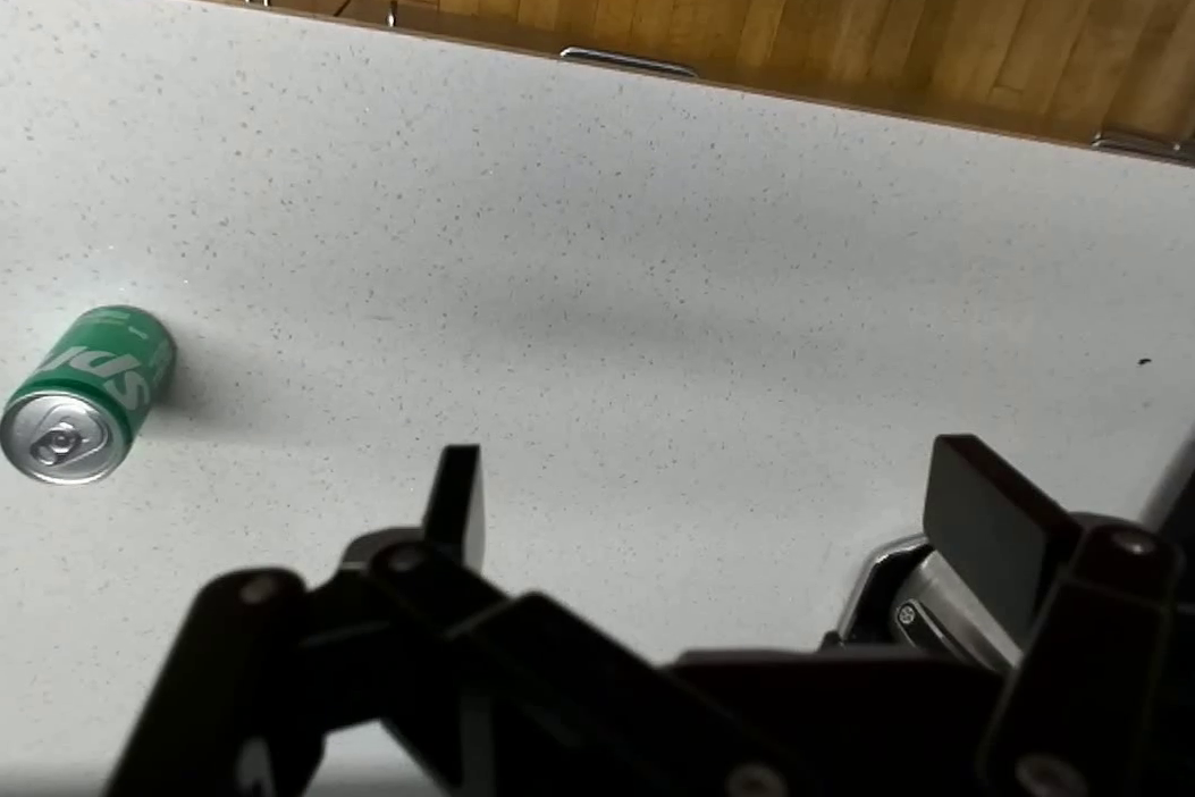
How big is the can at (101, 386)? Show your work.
Real size ≈ 10.8 cm
Edges: (27, 475), (157, 320)
Apparent size = sqrt((157 - 27)^2 + (475 - 320)^2) = 202 px
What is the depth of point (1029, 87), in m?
1.313
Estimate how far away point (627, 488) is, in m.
0.590
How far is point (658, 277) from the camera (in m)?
0.520
